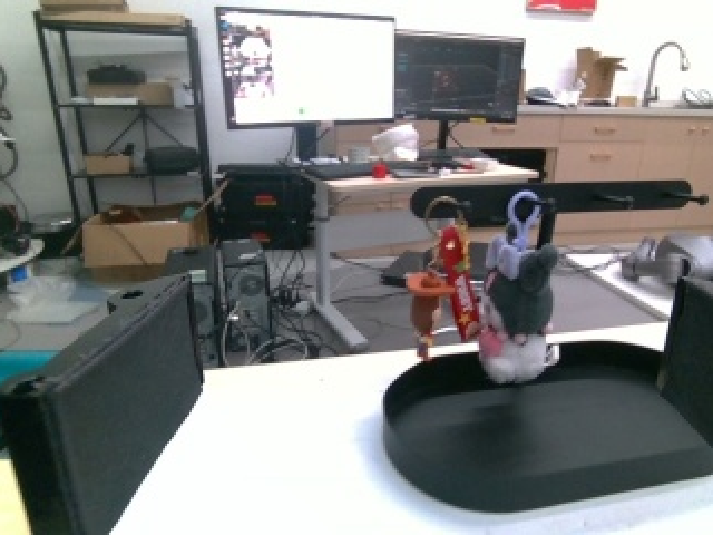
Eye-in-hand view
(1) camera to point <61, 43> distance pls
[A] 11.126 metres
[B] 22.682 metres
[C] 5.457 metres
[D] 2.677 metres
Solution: [D] 2.677 metres
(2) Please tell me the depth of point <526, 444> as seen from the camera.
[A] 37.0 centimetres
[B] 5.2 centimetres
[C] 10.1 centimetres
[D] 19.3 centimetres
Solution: [A] 37.0 centimetres
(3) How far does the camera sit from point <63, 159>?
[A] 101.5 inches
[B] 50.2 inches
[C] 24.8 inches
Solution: [A] 101.5 inches
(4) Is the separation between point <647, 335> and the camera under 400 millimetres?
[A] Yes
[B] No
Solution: [B] No
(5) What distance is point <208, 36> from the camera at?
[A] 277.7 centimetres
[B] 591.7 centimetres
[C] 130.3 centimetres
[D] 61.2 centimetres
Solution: [A] 277.7 centimetres
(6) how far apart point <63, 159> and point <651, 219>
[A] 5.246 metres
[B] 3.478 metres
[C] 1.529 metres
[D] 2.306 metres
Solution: [B] 3.478 metres
